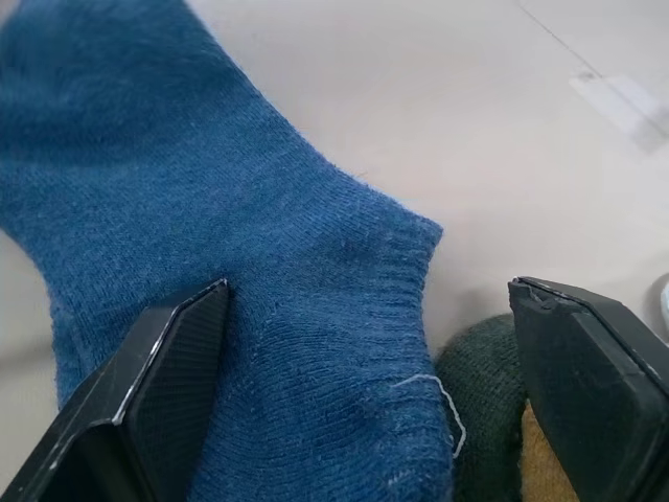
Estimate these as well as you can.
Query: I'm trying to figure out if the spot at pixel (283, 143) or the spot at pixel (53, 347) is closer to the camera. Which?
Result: the spot at pixel (53, 347)
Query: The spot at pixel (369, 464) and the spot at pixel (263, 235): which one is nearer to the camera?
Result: the spot at pixel (369, 464)
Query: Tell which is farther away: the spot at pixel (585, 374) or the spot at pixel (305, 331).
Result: the spot at pixel (305, 331)
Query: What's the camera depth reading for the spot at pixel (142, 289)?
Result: approx. 9.4 centimeters
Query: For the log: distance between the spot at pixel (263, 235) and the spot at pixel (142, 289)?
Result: approx. 3.1 centimeters
